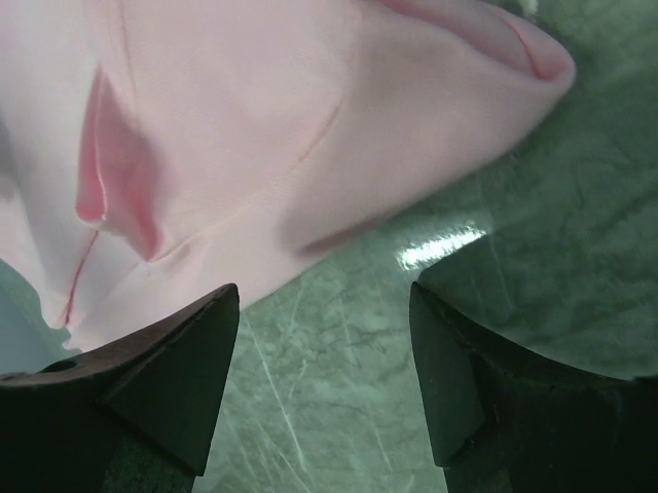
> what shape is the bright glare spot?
It's a short, roughly rectangular streak, tilted slightly.
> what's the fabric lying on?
a shiny, scratched greenish surface
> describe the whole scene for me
A pale pink cloth lies rumpled across the upper left, with some folds in it. It's on a shiny, scratched greenish surface with a bright reflection near the middle. Two dark gripper fingers come in from the bottom corners.
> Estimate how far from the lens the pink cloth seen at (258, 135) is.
15.5 cm
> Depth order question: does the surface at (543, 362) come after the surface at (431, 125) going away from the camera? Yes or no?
no
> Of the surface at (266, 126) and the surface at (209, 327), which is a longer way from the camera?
the surface at (266, 126)
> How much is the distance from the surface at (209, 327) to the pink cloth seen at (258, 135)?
7.7 cm
